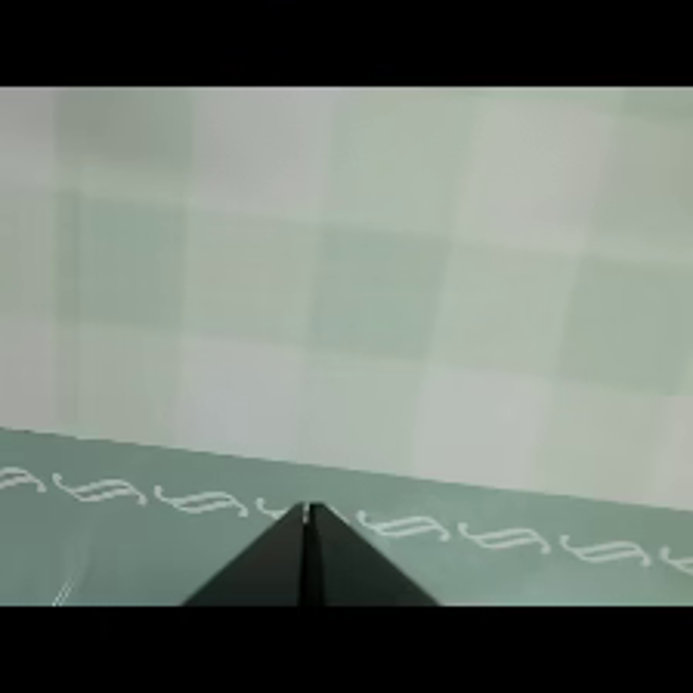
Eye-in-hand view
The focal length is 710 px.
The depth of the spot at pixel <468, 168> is 22cm.
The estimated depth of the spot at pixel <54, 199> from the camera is 23cm.
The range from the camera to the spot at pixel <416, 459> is 26cm.
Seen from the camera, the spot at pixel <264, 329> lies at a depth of 24cm.
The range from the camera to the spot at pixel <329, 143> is 22cm.
